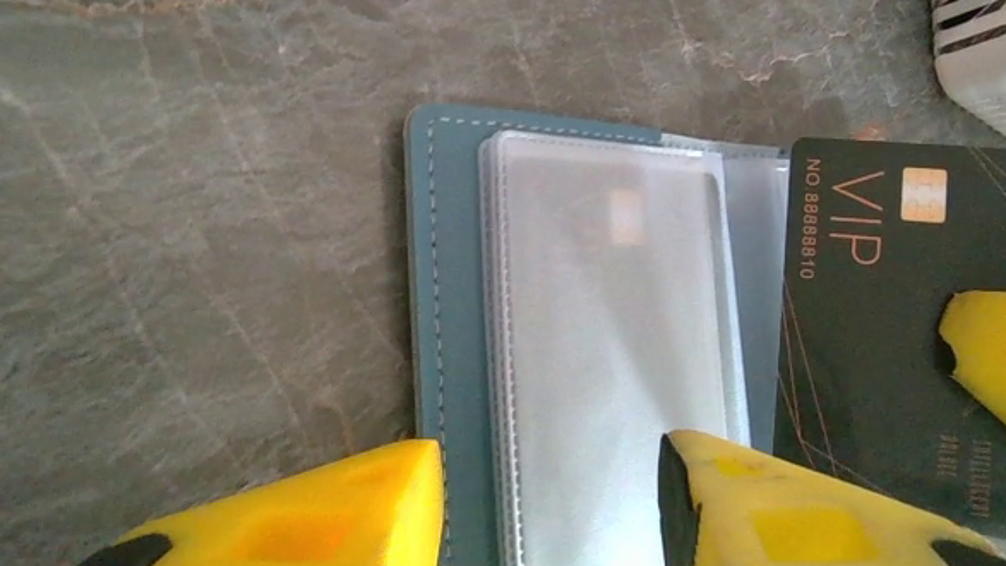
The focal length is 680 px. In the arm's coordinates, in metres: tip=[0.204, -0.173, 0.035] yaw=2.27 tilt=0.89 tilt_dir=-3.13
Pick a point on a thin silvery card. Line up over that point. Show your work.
Thin silvery card: pixel (610, 285)
Spot straight below the gripper: (472, 452)
Error right in the picture ≈ 0.027 m
Error up in the picture ≈ 0.029 m
Picture right, in the arm's axes = (cos(yaw), sin(yaw)) = (cos(2.27), sin(2.27)) = (-0.644, 0.765)
Picture up, in the arm's axes = (-sin(yaw), cos(yaw)) = (-0.765, -0.644)
Move = error right × picture right + error up × picture up = 0.027 × (-0.644, 0.765) + 0.029 × (-0.765, -0.644) = (-0.040, 0.002) m
Goal = tip + move = (0.204, -0.173) + (-0.040, 0.002) = (0.164, -0.171) m
Length of the move = √((-0.040)² + 0.002²) = 0.040 m
Already lined up (within 0.02 m)? 0.040 ≥ 0.02, so no
